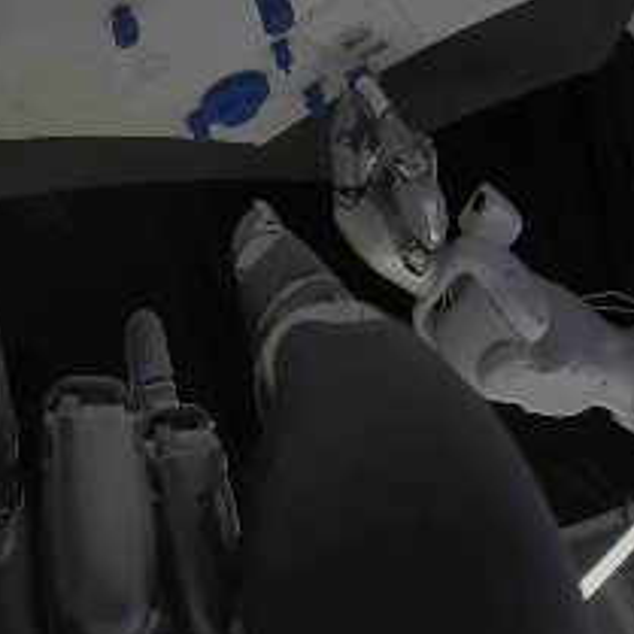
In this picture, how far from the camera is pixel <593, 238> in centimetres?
Roughly 118cm.

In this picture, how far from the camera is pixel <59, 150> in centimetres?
Roughly 29cm.

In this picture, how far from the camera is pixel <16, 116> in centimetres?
Roughly 21cm.

